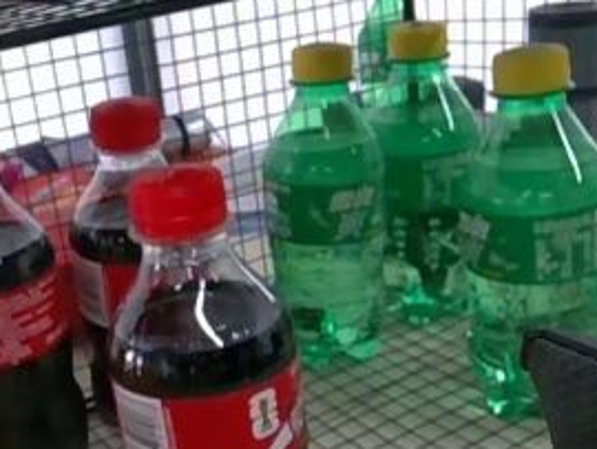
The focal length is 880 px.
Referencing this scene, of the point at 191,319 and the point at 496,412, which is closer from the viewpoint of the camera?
the point at 191,319

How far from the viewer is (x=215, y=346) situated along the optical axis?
250 mm

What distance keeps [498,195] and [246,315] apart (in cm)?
14.5

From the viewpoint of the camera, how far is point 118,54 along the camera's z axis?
0.944 m

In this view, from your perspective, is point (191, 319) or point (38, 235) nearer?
point (191, 319)

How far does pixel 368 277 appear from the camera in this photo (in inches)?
16.99

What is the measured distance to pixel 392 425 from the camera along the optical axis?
395mm

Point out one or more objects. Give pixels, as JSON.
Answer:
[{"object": "wire shelf", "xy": [87, 7]}]

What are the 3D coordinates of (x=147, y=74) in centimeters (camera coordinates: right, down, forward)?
(-17.0, -16.7, 96.5)

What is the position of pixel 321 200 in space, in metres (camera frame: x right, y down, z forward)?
(0.009, -0.010, 0.406)

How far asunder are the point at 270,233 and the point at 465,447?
0.132 m

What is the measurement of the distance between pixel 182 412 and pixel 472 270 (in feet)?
0.556

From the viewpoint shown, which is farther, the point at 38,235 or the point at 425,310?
the point at 425,310

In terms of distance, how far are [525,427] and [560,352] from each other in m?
0.303

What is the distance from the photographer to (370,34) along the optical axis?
0.759 metres

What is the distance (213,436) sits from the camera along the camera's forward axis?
25.0 cm

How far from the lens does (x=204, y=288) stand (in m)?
0.257

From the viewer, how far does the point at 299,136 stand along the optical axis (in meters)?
0.411
